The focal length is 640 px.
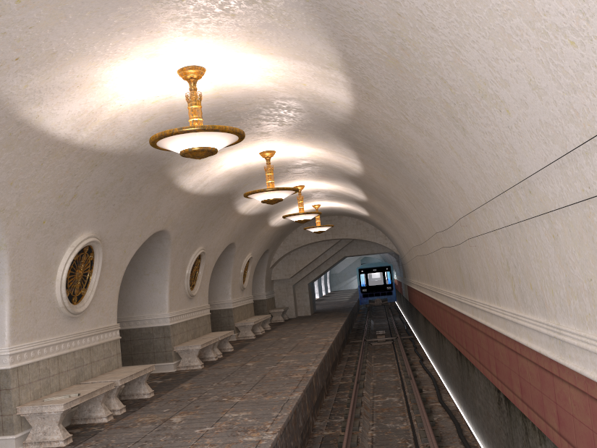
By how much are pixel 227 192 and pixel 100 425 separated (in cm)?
637

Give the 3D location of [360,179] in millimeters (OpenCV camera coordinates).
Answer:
(1268, -900, 13166)

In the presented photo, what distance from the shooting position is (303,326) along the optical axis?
22.0 m

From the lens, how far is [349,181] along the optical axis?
46.9ft

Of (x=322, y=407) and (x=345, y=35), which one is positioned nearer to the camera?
(x=345, y=35)

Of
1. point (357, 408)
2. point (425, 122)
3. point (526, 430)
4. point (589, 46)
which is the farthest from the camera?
point (357, 408)

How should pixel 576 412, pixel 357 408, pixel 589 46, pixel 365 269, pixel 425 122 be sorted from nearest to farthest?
pixel 589 46 < pixel 576 412 < pixel 425 122 < pixel 357 408 < pixel 365 269

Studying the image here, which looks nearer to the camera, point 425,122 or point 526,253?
point 526,253

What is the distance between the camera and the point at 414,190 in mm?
9362

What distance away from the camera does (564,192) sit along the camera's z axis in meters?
3.47

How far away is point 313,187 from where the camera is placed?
16.9 meters

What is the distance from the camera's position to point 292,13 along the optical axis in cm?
496

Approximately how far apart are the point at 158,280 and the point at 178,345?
4.88 ft

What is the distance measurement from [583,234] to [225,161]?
336 inches

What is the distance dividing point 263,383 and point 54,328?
144 inches

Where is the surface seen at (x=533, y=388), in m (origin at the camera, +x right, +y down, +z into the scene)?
(1.93, 1.35, 5.32)

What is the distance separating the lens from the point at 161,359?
13.4 m

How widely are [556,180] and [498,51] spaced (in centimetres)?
79

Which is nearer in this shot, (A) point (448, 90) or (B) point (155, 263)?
(A) point (448, 90)

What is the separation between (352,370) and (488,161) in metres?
14.0

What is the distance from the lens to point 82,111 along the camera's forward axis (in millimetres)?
6821

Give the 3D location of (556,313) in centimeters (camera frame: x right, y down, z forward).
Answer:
(172, 60, 434)

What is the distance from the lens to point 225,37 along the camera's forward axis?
232 inches
